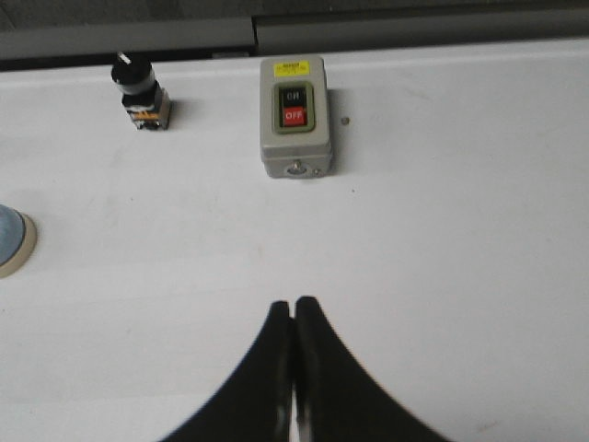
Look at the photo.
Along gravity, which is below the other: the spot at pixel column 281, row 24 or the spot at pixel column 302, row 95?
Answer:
spot at pixel column 281, row 24
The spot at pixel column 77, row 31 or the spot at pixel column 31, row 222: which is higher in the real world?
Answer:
spot at pixel column 77, row 31
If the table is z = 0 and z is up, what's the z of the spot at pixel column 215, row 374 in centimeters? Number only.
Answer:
0.0
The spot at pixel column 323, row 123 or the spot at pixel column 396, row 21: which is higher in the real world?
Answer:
spot at pixel column 323, row 123
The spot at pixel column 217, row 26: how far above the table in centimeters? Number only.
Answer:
3.2
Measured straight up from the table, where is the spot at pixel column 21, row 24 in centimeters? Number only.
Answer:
6.0
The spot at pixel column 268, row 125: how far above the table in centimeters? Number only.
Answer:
4.9
